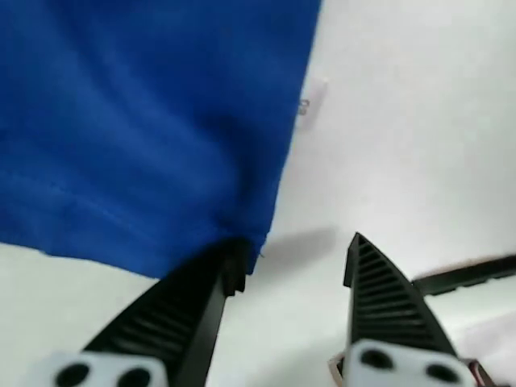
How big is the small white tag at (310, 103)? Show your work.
Actual size ≈ 1.6 cm
Opposite edges: (303, 130), (318, 76)
Apparent size = √((318 - 303)² + (130 - 76)²) = 56 px
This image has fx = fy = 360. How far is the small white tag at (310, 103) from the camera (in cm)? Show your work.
Distance from the camera = focal length × actual size / apparent size = 360 × 1.6 / 56 = 10.3 cm
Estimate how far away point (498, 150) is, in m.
0.127
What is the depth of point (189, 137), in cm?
10.1
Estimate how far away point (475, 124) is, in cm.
11.9
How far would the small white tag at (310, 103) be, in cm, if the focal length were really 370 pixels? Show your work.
Distance from the camera = focal length × actual size / apparent size = 370 × 1.6 / 56 = 10.6 cm
